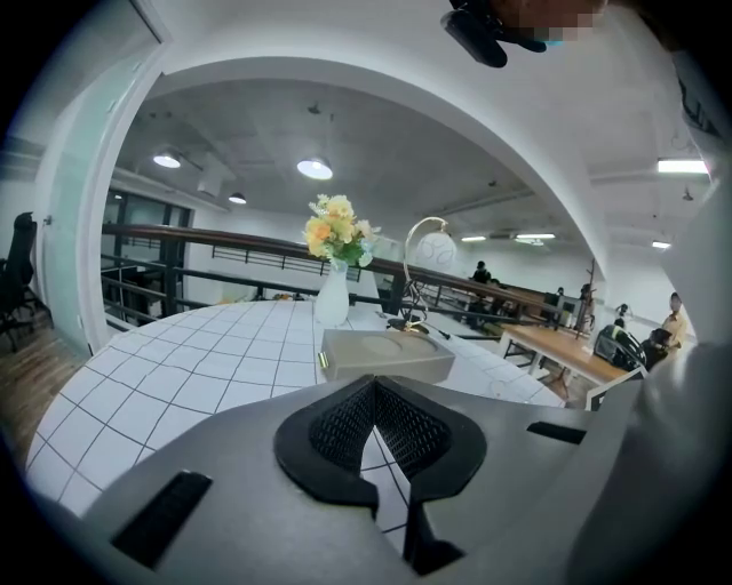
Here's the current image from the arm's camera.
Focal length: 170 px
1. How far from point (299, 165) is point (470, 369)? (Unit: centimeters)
269 cm
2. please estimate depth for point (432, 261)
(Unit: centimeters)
50 cm
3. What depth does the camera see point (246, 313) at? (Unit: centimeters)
42 cm
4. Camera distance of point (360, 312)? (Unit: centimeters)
69 cm
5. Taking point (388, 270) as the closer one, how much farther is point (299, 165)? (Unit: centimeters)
100 cm
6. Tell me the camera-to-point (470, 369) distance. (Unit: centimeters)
40 cm
